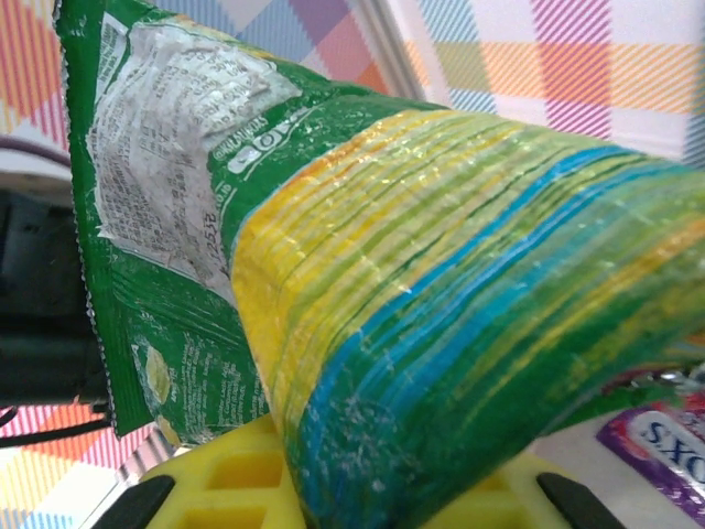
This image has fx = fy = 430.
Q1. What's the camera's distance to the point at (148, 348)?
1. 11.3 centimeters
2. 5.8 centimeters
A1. 1. 11.3 centimeters

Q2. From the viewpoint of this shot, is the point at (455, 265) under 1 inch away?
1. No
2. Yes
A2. 1. No

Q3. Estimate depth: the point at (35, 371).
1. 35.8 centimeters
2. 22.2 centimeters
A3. 2. 22.2 centimeters

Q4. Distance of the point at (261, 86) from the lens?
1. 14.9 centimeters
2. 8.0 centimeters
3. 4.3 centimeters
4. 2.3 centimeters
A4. 2. 8.0 centimeters

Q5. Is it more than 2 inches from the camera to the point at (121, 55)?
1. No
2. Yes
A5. 2. Yes

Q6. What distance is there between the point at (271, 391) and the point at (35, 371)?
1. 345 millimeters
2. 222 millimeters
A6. 2. 222 millimeters

